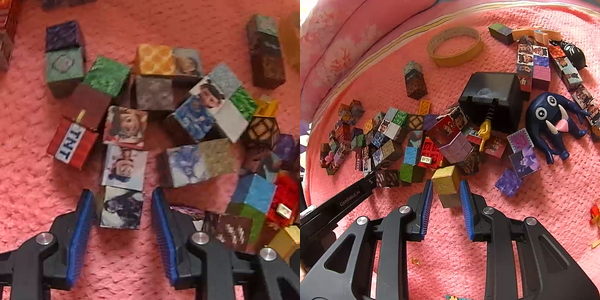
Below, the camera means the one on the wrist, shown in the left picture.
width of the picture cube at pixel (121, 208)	1.9 cm
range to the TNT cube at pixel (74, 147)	10.7 cm
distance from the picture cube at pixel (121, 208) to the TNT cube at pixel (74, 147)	3.7 cm
